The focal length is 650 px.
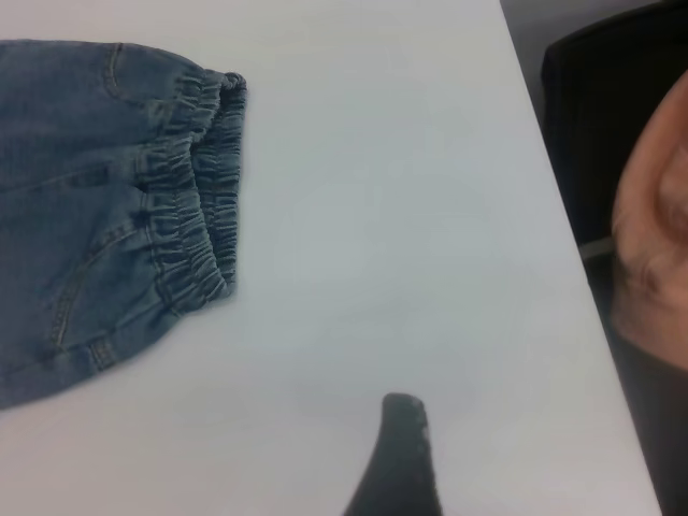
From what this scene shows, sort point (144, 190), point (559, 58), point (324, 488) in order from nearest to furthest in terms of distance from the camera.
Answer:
point (324, 488) → point (144, 190) → point (559, 58)

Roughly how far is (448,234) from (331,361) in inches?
5.27

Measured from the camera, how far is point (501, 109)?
0.557 meters

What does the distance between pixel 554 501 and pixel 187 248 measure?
0.294 meters

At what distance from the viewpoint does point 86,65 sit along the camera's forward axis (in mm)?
592

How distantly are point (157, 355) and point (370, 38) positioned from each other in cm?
35.6

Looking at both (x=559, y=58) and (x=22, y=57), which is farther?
(x=559, y=58)

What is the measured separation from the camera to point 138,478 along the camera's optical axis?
40.4 cm

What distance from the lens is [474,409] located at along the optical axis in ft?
1.369

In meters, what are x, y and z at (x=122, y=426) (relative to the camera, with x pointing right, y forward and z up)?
(-0.139, 0.423, -0.104)

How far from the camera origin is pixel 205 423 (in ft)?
1.381

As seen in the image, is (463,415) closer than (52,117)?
Yes

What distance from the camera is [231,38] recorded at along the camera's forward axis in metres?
0.624

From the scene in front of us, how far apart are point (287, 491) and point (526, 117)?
0.356 m

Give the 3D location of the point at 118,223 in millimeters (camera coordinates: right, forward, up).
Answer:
(-162, 484, 30)

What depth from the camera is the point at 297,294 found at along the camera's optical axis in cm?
47.0

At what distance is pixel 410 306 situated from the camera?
46.0 centimetres

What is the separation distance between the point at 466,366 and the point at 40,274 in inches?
12.16

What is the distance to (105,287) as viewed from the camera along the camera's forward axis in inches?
18.28

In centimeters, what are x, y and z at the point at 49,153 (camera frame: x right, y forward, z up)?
(-23.2, 53.1, 8.9)

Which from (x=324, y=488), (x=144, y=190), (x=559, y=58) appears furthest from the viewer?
(x=559, y=58)

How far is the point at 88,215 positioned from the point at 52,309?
76 mm
